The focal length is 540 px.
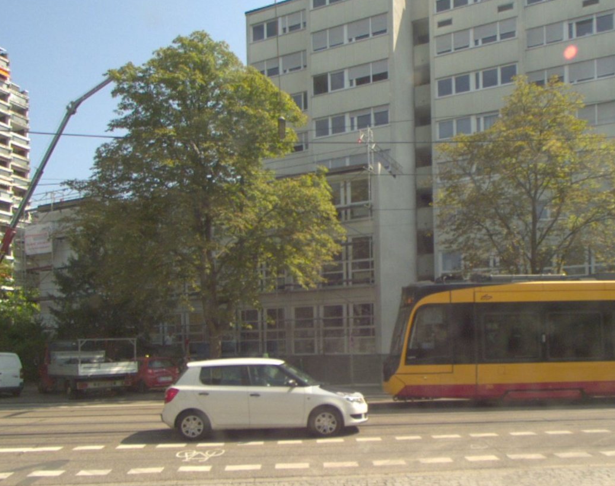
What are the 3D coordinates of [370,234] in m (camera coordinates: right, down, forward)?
(3.47, -0.29, 30.03)

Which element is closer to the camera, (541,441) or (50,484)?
(50,484)

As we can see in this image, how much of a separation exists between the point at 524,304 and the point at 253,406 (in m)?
7.87

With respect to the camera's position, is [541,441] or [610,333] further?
[610,333]

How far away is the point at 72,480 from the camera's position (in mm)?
7547

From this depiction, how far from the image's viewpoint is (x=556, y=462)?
769 cm

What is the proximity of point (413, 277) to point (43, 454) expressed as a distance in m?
28.9

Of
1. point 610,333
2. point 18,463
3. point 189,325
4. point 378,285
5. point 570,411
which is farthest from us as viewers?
point 189,325

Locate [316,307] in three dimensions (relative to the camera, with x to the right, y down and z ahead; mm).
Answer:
(512, 3808, 30921)

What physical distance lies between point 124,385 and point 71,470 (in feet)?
38.8

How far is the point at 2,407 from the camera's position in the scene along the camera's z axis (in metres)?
18.2

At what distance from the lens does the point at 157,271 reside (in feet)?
77.3

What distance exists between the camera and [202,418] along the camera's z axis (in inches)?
377

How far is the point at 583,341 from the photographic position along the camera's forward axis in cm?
1346

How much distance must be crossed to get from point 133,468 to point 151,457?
81cm

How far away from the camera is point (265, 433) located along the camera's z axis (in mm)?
9514

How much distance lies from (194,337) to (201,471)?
31.0m

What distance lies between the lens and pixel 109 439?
10.6 m

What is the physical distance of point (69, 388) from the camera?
63.9 ft

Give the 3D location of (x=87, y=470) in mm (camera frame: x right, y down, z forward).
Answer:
(-3432, 3543, 8062)

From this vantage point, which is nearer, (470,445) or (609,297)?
(470,445)

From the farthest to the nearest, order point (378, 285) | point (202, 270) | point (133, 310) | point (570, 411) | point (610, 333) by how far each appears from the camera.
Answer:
point (378, 285)
point (133, 310)
point (202, 270)
point (610, 333)
point (570, 411)

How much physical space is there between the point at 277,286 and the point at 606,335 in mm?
15176
